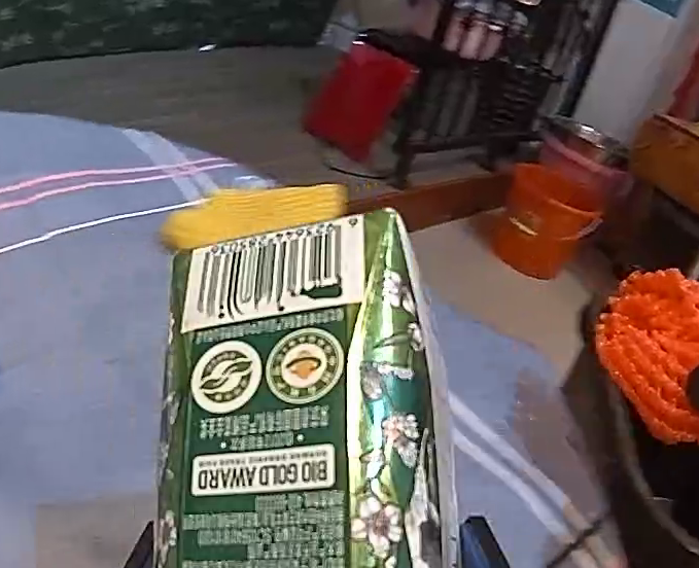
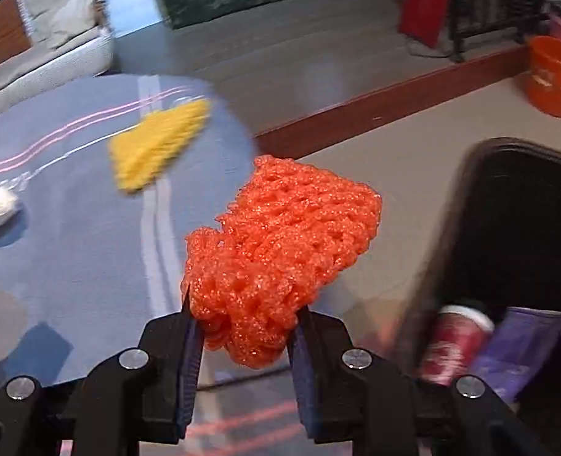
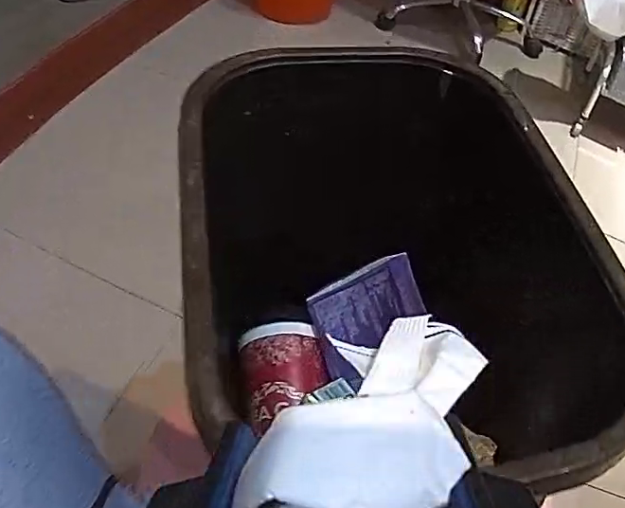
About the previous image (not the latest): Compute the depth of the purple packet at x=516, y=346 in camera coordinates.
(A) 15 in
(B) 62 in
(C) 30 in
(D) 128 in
(A) 15 in
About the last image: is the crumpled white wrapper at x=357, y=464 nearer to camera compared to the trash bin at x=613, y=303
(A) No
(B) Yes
(B) Yes
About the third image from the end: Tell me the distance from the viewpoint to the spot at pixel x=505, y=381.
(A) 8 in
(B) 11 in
(B) 11 in
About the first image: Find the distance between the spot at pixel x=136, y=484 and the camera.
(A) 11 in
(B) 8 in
(B) 8 in
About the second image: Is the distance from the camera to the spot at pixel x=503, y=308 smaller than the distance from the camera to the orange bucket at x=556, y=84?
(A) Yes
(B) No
(A) Yes
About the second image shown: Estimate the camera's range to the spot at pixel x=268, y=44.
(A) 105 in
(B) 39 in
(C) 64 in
(C) 64 in
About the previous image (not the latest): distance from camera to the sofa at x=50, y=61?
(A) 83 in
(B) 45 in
(B) 45 in
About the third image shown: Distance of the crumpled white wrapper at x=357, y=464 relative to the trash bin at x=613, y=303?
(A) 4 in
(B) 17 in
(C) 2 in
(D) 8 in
(D) 8 in
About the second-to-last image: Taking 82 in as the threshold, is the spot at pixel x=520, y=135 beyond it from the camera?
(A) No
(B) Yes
(A) No
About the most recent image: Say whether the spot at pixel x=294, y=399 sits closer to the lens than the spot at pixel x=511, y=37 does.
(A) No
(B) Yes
(B) Yes
